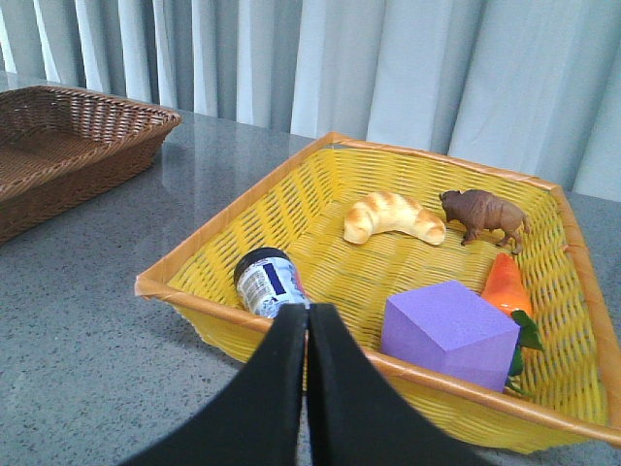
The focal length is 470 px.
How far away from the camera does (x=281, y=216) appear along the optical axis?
410mm

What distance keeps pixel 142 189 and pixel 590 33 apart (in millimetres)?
530

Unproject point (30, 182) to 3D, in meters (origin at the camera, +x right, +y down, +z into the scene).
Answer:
(-0.229, -0.033, 0.386)

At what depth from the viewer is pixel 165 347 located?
0.328 m

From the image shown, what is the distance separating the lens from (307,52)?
0.641 m

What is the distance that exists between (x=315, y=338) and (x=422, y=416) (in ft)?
0.097

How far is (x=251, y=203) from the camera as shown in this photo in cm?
37.1

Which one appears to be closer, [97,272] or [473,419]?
[473,419]

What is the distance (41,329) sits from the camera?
0.333 m

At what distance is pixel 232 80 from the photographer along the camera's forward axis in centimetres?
72.7

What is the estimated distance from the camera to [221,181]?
55.5cm

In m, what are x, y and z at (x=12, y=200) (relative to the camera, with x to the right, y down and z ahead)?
(-0.242, -0.018, 0.384)

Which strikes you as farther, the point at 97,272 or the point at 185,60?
the point at 185,60

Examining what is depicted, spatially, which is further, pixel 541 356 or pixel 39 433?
pixel 541 356

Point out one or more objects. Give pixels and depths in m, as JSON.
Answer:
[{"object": "yellow basket", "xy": [244, 208], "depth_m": 0.362}]

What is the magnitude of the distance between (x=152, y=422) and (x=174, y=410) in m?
0.013

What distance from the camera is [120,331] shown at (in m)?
0.337

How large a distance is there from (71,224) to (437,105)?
17.60 inches
